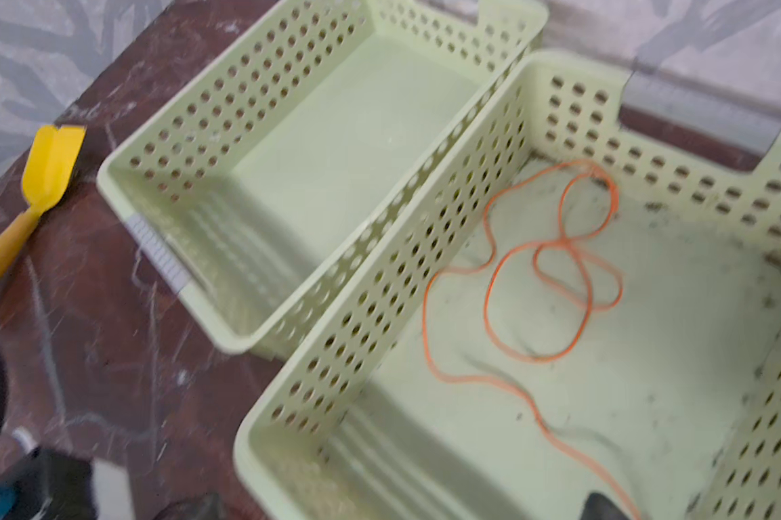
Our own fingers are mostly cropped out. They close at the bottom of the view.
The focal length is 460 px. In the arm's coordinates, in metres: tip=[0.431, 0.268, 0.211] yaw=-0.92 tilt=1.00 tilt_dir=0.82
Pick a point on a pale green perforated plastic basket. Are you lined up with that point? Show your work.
Pale green perforated plastic basket: at (257, 187)
Going straight down, the gripper lands at: (478, 518)
Gap right in the picture ≈ -0.174 m
Gap up in the picture ≈ 0.247 m
Picture right, in the arm's axes = (cos(yaw), sin(yaw)) = (cos(-0.92), sin(-0.92)) = (0.606, -0.796)
Picture up, in the arm's axes = (-sin(yaw), cos(yaw)) = (0.796, 0.606)
Move = gap right × picture right + gap up × picture up = -0.174 × (0.606, -0.796) + 0.247 × (0.796, 0.606) = (0.091, 0.288) m
New position = tip + move = (0.431, 0.268) + (0.091, 0.288) = (0.522, 0.556) m
Distance to move = √(0.091² + 0.288²) = 0.302 m
Lined up (within 0.02 m)? 0.302 ≥ 0.02, so no
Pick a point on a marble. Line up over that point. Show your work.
Marble: at (126, 391)
Going straight down, the gripper lands at: (478, 518)
Gap right in the picture ≈ -0.268 m
Gap up in the picture ≈ 0.086 m
Picture right, in the arm's axes = (cos(yaw), sin(yaw)) = (cos(-0.92), sin(-0.92)) = (0.606, -0.796)
Picture up, in the arm's axes = (-sin(yaw), cos(yaw)) = (0.796, 0.606)
Move = gap right × picture right + gap up × picture up = -0.268 × (0.606, -0.796) + 0.086 × (0.796, 0.606) = (-0.094, 0.265) m
New position = tip + move = (0.431, 0.268) + (-0.094, 0.265) = (0.337, 0.533) m
Distance to move = √((-0.094)² + 0.265²) = 0.281 m
Already lined up (within 0.02 m)? 0.281 ≥ 0.02, so no
